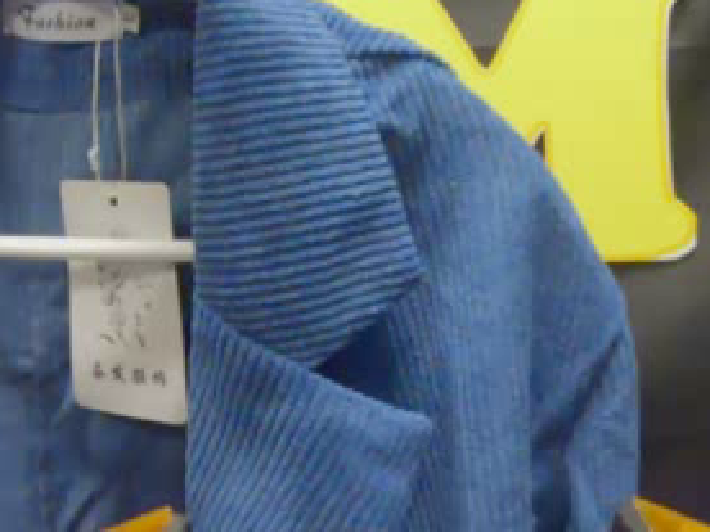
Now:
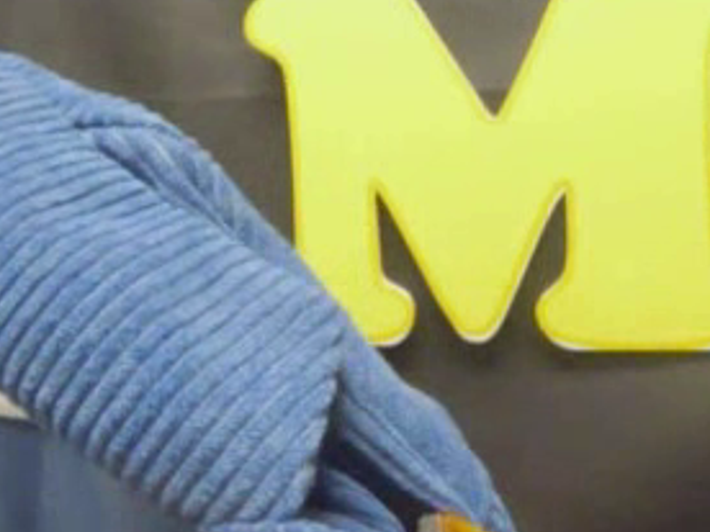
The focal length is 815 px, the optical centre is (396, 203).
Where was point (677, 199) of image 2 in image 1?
[636, 136]
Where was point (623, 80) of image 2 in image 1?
[592, 40]
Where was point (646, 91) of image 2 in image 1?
[611, 49]
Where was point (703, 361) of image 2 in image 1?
[656, 269]
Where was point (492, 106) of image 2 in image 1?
[484, 59]
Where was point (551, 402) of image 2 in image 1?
hidden
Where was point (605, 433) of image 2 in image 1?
hidden
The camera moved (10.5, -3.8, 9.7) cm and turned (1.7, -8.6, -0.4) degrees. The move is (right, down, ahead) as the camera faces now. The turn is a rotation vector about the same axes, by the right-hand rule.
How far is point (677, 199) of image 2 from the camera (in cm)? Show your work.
In image 1: (636, 136)
Lens distortion: too large to triangulate
Estimated depth ~ 51.1 cm
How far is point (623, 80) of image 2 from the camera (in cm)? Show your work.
In image 1: (592, 40)
Lens distortion: too large to triangulate
Estimated depth ~ 51.7 cm
